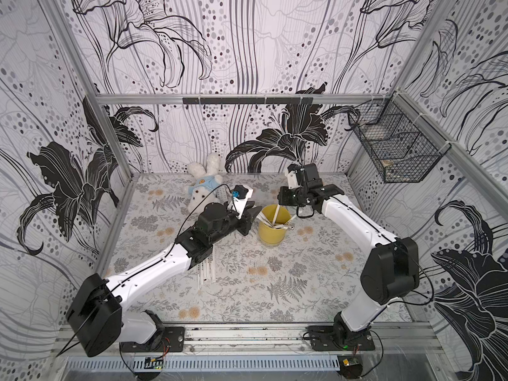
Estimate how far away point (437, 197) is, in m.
0.754
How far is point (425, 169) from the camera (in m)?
0.754
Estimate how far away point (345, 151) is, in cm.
117.7
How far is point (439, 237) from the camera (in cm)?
74.5
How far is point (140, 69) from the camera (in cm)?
86.5
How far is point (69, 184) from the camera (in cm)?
80.8
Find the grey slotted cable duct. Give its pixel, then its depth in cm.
(313, 364), 71.2 cm
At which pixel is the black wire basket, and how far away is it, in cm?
(397, 140), 91.0 cm
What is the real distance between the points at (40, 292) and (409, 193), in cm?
130.1
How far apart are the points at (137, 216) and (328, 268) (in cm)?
85.0
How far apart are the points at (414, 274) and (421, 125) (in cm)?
56.9
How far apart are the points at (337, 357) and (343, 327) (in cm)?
14.0
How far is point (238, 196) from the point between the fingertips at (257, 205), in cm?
13.9
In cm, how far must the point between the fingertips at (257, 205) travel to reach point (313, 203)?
16.8
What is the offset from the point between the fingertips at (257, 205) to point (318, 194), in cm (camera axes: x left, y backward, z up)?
-14.9, 10.6, 3.3
